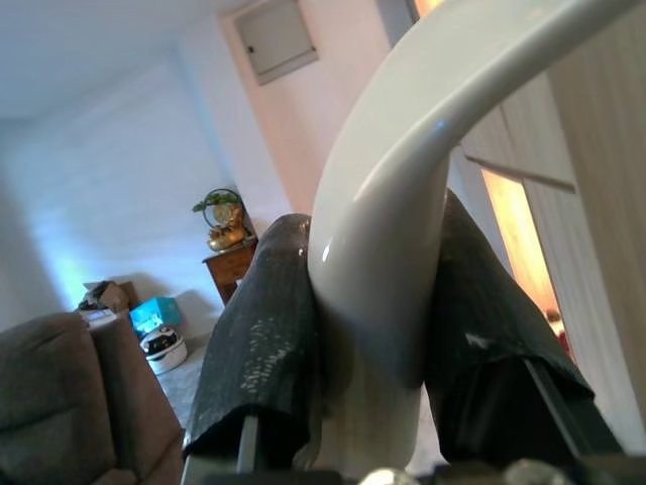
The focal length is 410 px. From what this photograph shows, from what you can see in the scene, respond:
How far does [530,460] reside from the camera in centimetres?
7.9

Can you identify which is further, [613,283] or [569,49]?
[613,283]

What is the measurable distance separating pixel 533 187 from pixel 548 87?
380mm

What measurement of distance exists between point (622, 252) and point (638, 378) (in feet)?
0.86

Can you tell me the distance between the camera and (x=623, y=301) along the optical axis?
769 millimetres

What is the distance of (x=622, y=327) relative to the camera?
2.570 feet

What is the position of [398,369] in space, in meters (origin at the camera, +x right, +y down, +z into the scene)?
(0.013, 0.023, 0.070)

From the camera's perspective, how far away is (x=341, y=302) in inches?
2.52

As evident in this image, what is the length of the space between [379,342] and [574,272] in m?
1.03

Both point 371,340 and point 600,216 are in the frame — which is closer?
point 371,340

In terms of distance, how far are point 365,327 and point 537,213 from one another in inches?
45.72

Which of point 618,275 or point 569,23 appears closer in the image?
point 569,23

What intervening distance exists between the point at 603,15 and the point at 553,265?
46.29 inches

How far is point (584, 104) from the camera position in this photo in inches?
27.82

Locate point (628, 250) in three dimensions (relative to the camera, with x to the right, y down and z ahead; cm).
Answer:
(56.3, 2.6, 74.9)

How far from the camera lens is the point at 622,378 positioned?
856mm

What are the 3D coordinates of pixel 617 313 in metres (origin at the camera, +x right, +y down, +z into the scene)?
(0.565, 0.150, 0.779)

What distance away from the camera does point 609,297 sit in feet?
2.55

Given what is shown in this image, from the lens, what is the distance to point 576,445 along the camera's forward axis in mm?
76

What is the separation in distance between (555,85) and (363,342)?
0.81m

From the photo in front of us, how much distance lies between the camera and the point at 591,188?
73.7cm
